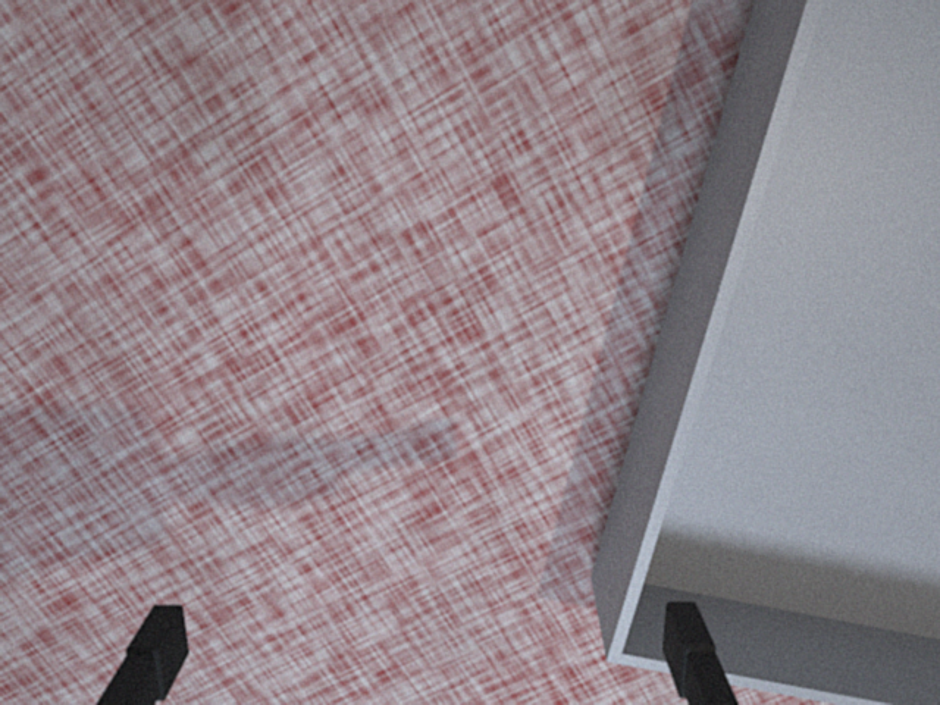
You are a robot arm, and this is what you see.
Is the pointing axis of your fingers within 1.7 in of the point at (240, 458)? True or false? False
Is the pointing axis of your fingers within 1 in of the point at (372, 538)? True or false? False
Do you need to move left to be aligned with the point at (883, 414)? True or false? False
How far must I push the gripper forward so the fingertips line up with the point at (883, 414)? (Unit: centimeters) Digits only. 11.2
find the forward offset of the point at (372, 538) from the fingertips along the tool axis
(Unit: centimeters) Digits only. 12.2
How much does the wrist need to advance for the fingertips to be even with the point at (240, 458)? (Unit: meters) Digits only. 0.124
